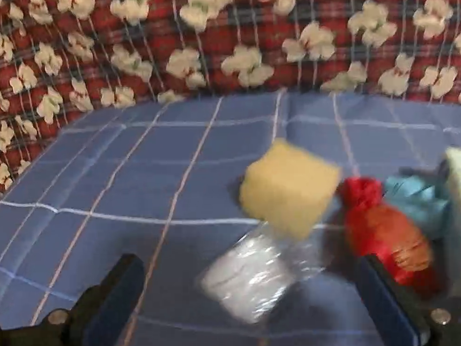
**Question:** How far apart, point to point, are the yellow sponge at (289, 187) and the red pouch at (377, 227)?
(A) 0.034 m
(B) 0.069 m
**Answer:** B

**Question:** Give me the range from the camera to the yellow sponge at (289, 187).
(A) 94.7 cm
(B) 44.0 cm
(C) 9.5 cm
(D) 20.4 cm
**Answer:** D

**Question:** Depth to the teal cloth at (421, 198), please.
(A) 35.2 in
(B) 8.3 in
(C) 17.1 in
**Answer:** B

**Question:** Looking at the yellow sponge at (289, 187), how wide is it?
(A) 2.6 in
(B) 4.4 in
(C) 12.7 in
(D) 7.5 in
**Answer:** A

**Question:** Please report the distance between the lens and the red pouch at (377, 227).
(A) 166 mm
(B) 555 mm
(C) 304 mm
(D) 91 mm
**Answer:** A

